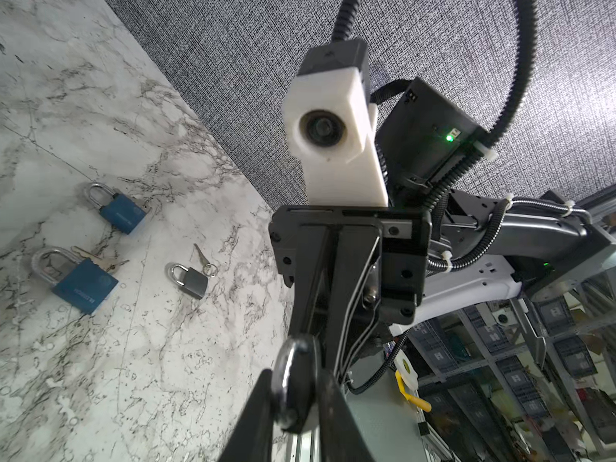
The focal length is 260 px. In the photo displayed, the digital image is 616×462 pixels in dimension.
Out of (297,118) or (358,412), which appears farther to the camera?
(358,412)

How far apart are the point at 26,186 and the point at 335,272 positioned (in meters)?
0.30

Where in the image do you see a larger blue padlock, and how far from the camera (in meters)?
[84,286], 0.216 meters

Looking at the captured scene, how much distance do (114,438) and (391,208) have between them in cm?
26.5

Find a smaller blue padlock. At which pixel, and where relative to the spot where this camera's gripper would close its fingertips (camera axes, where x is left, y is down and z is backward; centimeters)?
(123,212), offset (20.4, -7.2, -19.0)

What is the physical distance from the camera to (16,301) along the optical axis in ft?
0.61

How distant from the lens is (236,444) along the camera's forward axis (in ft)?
0.19

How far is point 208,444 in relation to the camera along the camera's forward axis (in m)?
0.25

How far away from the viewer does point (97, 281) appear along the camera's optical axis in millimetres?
226

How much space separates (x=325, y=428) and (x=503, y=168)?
2.445 feet

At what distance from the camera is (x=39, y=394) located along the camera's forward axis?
17.2cm

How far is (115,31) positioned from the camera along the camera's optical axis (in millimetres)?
465

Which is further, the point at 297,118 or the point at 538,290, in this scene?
the point at 538,290

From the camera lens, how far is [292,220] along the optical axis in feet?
0.55

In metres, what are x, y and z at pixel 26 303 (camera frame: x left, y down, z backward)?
(0.220, 0.053, -0.190)

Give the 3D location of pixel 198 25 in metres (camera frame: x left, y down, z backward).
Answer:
(0.237, -0.413, -0.554)

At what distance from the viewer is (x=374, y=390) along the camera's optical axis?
602 mm

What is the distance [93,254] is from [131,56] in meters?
0.41

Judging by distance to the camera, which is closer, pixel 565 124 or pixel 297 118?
pixel 297 118
